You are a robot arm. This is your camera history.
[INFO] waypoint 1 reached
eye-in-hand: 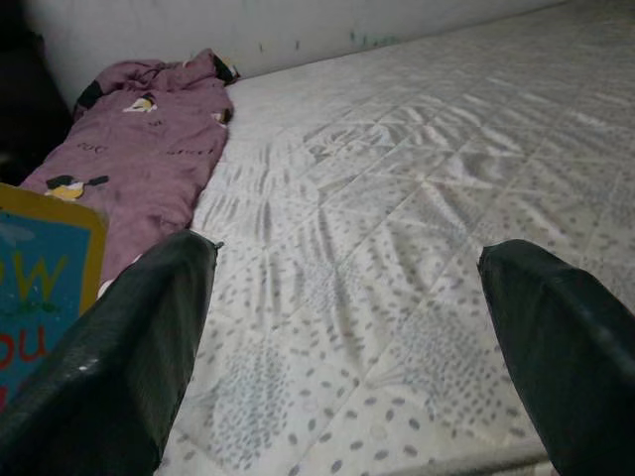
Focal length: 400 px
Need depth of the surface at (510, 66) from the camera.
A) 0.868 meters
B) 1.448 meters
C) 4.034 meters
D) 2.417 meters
A
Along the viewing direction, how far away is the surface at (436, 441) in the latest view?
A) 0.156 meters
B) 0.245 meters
B
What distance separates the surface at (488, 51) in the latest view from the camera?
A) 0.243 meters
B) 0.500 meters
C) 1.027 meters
C
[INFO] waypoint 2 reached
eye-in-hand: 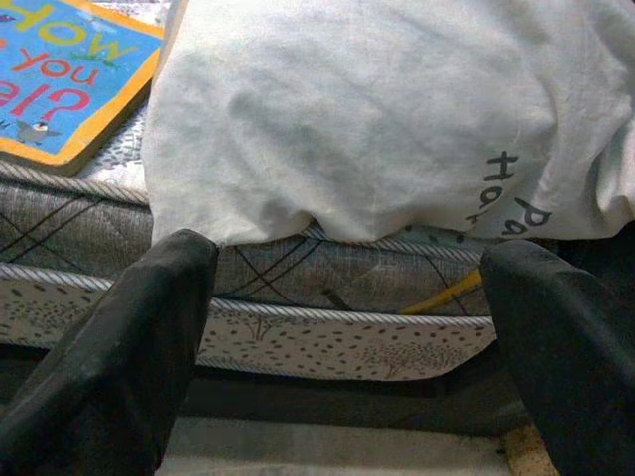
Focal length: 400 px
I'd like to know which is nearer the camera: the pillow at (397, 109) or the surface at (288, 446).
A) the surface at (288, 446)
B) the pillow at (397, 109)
B
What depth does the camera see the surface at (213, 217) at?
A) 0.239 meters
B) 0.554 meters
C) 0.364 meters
A
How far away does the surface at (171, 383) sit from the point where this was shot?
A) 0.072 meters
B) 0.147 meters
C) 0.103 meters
A
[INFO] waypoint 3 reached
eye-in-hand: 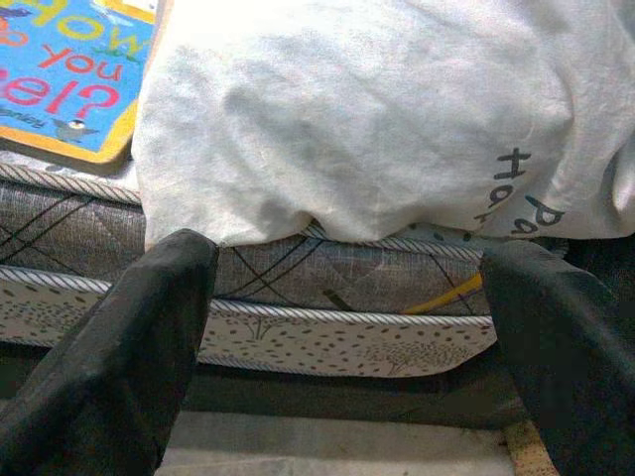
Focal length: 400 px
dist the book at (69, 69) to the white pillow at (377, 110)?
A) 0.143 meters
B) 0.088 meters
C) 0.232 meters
C
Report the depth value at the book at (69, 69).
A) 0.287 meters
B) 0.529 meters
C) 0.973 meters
A
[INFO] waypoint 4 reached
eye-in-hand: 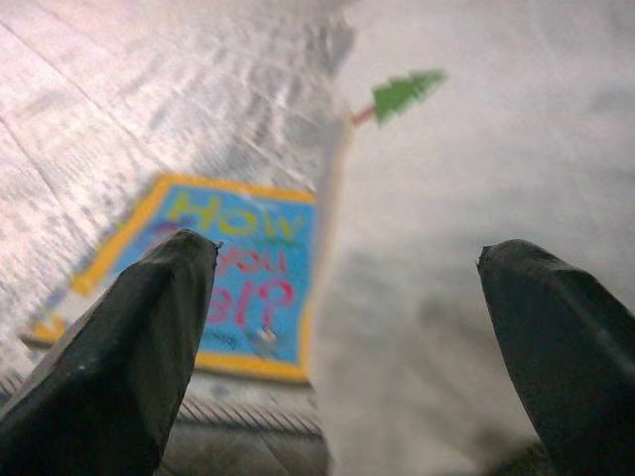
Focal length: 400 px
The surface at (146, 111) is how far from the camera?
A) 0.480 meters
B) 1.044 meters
A
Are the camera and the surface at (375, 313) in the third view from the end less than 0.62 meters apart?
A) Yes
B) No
A
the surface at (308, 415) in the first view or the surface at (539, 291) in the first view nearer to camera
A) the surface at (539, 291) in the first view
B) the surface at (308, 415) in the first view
A
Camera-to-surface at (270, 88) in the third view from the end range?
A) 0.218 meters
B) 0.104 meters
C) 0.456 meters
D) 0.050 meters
A
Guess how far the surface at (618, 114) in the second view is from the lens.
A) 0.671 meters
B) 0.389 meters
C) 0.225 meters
C
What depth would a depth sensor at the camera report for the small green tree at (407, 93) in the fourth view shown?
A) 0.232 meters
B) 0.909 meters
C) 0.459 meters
A
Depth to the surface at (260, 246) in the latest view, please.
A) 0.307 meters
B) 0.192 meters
A
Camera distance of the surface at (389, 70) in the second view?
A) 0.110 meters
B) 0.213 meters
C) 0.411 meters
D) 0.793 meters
B
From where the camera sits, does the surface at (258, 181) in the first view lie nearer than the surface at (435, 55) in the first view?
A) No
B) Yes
B
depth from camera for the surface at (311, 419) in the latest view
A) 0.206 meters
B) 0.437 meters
A
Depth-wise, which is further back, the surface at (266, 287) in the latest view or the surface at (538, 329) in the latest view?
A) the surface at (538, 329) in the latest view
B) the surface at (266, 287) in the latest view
B
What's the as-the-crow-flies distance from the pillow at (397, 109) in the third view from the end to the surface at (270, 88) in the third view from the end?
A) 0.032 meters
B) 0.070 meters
B
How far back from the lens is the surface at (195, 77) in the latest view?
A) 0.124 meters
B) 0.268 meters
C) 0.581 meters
C
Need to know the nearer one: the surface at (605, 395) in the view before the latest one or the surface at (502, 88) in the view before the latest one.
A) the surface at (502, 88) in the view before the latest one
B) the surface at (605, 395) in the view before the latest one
B
